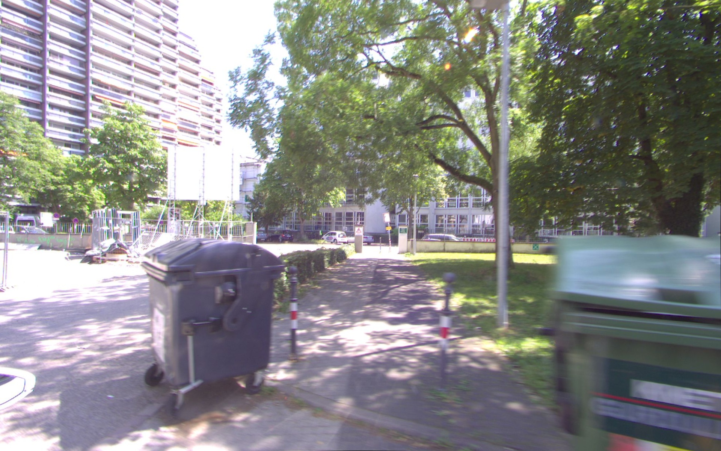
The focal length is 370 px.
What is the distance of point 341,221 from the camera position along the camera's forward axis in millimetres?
54540

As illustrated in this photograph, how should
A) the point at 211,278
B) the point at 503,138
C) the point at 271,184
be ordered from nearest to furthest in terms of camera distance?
the point at 211,278 < the point at 503,138 < the point at 271,184

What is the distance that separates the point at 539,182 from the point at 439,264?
4.91 m

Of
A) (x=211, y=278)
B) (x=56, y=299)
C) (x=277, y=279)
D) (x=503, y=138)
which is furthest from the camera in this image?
(x=56, y=299)

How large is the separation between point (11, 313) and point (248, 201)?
56060 mm

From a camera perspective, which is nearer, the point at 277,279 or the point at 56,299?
the point at 277,279

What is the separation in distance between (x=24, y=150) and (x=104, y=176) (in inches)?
363

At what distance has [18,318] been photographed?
21.2 ft

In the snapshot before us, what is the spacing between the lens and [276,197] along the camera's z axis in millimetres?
42608

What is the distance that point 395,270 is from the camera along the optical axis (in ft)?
41.7

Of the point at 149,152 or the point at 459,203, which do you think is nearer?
the point at 149,152

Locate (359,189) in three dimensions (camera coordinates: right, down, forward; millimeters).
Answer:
(-49, -2001, 17872)

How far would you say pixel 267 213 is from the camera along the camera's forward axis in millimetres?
52393

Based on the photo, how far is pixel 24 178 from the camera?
30.1 meters

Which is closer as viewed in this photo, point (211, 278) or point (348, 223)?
point (211, 278)

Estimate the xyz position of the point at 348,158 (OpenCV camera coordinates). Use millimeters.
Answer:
(-445, -2501, 12964)

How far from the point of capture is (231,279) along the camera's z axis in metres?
3.14

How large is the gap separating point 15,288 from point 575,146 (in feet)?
63.4

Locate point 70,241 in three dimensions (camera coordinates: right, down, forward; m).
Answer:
(-20.49, 0.65, 25.99)

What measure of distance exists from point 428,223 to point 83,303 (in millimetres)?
50239

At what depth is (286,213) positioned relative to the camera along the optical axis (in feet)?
169

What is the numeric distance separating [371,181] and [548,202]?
8.02 m

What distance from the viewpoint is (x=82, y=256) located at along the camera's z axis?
19415mm
